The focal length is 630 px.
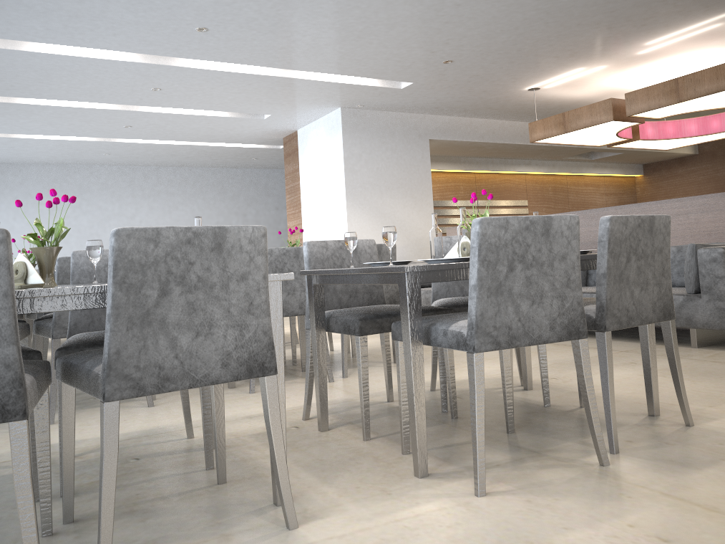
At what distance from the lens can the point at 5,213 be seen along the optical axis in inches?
380

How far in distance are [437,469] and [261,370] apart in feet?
2.41

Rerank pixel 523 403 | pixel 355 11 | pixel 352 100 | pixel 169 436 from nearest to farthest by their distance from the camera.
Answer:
pixel 169 436 < pixel 523 403 < pixel 355 11 < pixel 352 100

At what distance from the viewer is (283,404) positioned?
5.90 ft

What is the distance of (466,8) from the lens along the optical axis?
459cm

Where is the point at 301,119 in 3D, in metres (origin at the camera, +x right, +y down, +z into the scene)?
(-0.77, -1.92, 7.86)

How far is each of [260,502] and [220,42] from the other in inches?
163

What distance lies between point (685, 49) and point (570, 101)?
1895 mm

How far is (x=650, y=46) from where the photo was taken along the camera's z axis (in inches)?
226

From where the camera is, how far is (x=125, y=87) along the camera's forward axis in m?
6.10

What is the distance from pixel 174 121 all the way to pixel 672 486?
705cm

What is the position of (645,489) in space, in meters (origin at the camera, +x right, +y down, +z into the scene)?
(0.76, 0.58, 1.75)

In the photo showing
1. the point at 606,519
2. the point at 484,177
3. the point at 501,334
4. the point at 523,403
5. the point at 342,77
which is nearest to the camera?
the point at 606,519

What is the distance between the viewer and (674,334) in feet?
7.59

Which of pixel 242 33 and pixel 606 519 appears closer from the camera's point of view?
pixel 606 519

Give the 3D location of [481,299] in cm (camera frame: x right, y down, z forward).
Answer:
(33, 8, 179)

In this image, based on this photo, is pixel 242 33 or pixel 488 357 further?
pixel 242 33

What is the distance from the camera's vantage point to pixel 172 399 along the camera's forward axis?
336 cm

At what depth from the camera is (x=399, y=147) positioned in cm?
776

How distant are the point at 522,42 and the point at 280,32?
2.14 metres

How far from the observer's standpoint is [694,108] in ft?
19.0

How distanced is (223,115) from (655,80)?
500 centimetres

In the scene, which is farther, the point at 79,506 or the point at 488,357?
the point at 488,357
